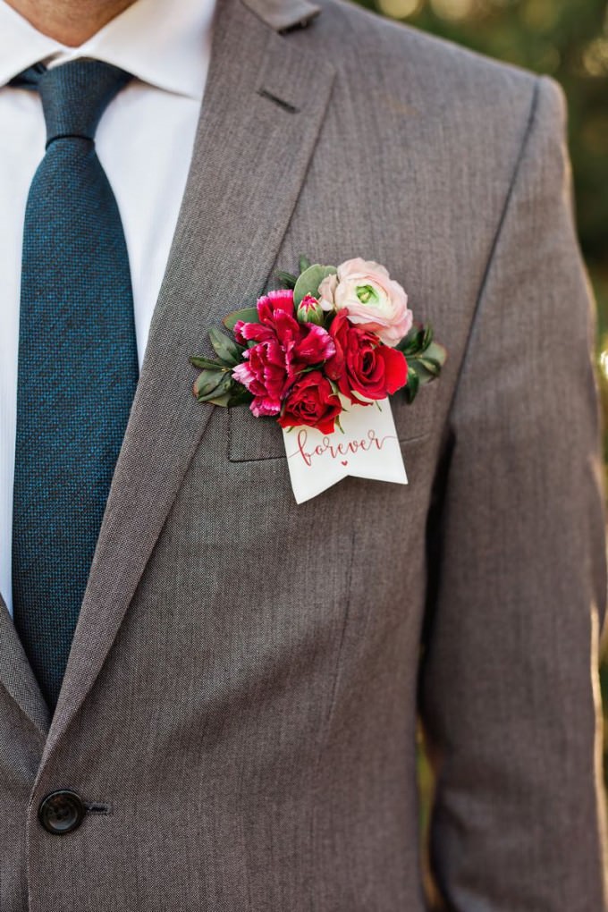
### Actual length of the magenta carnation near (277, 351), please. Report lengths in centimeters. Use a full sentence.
The actual length of the magenta carnation near (277, 351) is close to 6.5 cm.

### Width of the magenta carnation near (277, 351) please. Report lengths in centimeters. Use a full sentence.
Width-wise, the magenta carnation near (277, 351) comes in at 4.4 cm.

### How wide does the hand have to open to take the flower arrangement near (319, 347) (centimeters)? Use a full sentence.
A gripper closing on the flower arrangement near (319, 347) needs an opening of about 11.9 cm.

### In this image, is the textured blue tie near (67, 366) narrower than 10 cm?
Yes.

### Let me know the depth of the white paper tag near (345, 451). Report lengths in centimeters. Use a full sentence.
The camera depth at the white paper tag near (345, 451) is 73.4 cm.

